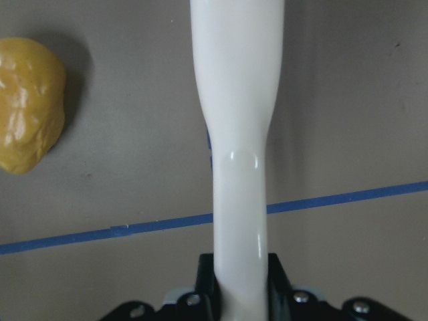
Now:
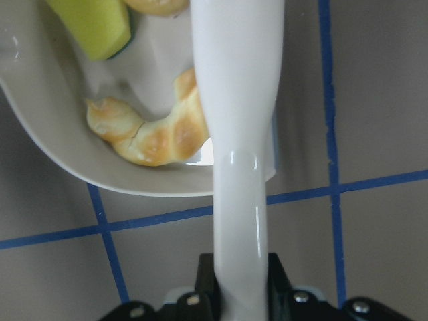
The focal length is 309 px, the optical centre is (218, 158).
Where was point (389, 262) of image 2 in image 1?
hidden
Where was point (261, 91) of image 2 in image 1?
moved
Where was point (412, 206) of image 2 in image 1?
[299, 233]
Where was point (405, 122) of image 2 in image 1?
[289, 149]
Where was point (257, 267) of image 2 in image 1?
moved
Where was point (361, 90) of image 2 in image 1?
hidden
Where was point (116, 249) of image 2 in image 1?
out of view
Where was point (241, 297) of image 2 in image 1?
moved
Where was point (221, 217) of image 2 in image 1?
moved
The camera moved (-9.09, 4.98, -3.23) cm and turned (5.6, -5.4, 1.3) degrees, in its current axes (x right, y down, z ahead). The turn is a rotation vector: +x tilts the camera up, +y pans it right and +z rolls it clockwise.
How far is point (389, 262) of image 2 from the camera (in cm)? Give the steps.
Match in image 1: hidden, so can't triangulate
Depth by eye ~ 33.4 cm
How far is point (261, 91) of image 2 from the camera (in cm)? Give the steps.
Match in image 1: it moved, so can't triangulate
Depth by eye ~ 13.7 cm
